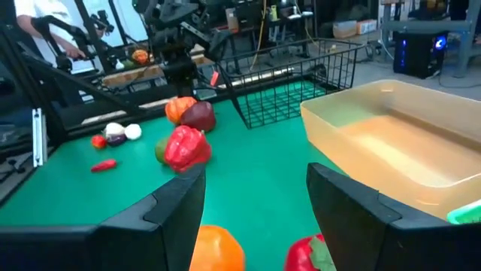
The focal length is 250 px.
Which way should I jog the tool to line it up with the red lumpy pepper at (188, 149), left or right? left
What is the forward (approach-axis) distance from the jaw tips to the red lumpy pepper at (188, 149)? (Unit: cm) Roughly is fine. 26
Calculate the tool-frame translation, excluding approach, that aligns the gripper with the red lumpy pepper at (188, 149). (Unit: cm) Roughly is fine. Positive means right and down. -9, 11
